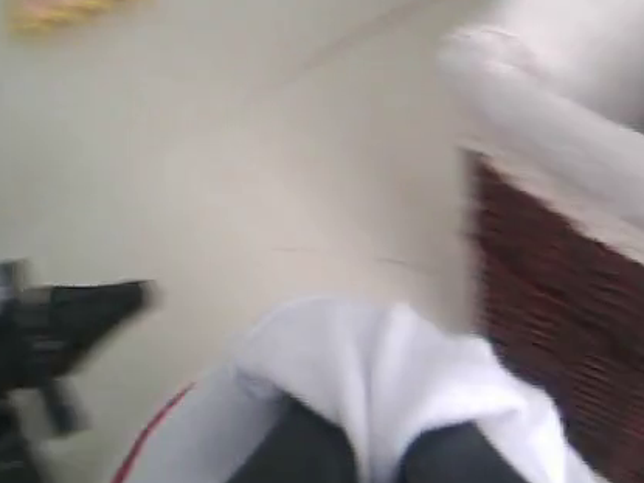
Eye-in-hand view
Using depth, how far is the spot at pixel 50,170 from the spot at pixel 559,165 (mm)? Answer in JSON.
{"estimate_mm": 688}
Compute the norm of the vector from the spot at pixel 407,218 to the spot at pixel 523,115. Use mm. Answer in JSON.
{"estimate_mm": 402}
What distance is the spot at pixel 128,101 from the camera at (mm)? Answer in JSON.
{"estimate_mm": 920}
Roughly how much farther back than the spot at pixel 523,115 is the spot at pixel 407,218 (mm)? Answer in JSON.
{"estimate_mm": 401}
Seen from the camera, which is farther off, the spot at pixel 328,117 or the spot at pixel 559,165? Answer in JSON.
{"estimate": "spot at pixel 328,117"}
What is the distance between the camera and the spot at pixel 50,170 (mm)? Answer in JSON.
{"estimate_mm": 872}
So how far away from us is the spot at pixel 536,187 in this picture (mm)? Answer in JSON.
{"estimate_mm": 332}
